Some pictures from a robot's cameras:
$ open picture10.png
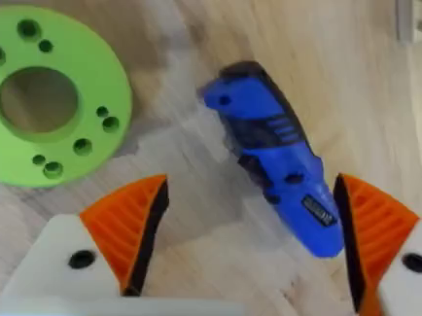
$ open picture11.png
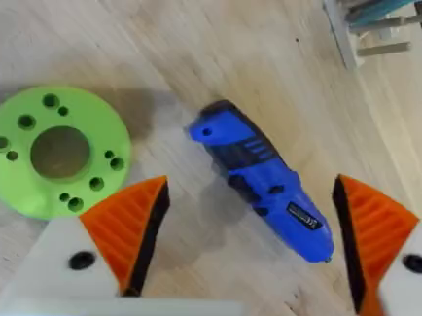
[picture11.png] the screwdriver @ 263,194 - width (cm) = 4.6
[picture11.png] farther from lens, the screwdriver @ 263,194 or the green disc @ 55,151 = screwdriver
